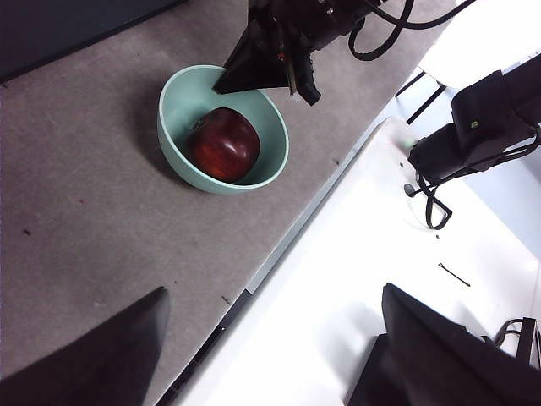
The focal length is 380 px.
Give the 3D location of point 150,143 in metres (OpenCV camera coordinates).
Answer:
(-0.113, -0.054, 0.346)

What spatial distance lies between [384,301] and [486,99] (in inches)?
15.04

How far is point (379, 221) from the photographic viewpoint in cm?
45.0

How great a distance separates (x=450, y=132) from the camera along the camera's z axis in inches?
18.77

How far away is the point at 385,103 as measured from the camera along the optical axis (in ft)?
1.799

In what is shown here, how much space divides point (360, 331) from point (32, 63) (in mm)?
375

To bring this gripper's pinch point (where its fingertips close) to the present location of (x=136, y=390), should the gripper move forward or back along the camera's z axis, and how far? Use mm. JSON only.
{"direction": "back", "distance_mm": 23}

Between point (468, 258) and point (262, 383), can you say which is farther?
point (468, 258)

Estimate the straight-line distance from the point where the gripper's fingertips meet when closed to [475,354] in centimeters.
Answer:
5.9

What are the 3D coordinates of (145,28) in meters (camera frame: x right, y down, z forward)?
(-0.132, -0.176, 0.389)

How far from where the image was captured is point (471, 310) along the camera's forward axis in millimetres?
468

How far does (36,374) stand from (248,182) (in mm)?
275

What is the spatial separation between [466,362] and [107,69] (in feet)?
1.209

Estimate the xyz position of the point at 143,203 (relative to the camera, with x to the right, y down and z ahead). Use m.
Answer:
(-0.112, 0.000, 0.324)

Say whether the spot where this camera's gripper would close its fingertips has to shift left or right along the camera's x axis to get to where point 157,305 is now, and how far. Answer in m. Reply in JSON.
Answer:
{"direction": "left", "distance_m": 0.035}

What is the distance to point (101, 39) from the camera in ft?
1.184

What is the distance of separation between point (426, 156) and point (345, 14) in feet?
0.863

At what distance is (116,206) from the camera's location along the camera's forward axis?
312 mm

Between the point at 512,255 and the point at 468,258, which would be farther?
the point at 512,255

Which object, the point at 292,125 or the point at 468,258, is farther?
the point at 468,258

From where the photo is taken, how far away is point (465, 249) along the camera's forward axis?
0.507 metres

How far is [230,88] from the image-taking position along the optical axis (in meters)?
0.360

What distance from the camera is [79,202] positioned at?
11.78 inches

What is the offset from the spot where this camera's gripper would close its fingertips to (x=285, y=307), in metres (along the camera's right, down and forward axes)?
(0.007, 0.065, 0.225)

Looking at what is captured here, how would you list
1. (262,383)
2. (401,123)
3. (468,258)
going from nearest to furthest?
(262,383)
(468,258)
(401,123)

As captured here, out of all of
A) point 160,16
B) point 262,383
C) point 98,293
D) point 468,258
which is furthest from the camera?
point 468,258

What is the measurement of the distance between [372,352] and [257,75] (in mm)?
282
